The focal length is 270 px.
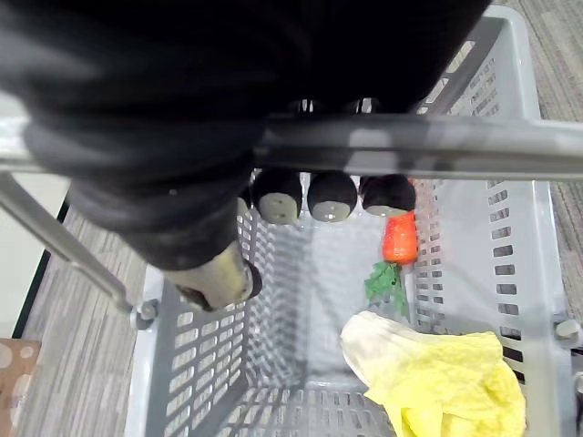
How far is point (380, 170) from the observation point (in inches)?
3.12

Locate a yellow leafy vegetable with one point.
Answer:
(438, 375)

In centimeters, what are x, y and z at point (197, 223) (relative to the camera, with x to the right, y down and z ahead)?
(-2.0, -0.1, 6.3)

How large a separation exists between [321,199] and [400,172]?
1.02 inches

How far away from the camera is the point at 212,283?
3.32 inches

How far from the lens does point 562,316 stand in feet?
0.531

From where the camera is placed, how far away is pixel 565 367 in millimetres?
154

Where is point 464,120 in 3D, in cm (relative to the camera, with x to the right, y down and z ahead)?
(4.7, -2.8, 7.2)

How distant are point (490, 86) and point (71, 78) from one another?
0.276 metres

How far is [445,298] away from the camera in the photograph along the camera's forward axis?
11.19 inches

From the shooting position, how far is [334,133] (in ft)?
0.241

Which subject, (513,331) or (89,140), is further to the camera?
(513,331)

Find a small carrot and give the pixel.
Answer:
(400, 238)

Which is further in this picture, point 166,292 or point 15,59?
point 166,292

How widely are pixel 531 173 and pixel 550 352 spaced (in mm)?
150

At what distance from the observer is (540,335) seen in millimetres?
166

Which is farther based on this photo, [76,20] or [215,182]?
[215,182]

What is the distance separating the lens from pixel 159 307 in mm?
177

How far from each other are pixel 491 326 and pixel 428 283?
111 millimetres
